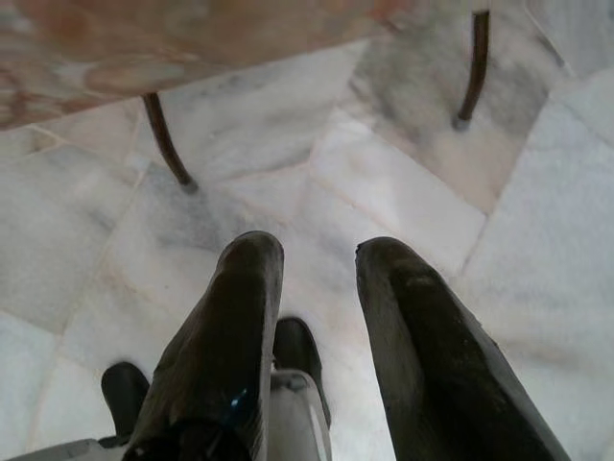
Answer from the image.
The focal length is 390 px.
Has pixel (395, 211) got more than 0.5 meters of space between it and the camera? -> Yes
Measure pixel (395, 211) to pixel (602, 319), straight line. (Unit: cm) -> Roughly 37.4 centimeters.
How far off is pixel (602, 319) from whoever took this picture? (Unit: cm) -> I'd say 61.2 centimeters.
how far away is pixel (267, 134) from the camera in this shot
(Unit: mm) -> Depth: 649 millimeters.
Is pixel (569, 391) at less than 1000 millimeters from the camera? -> Yes
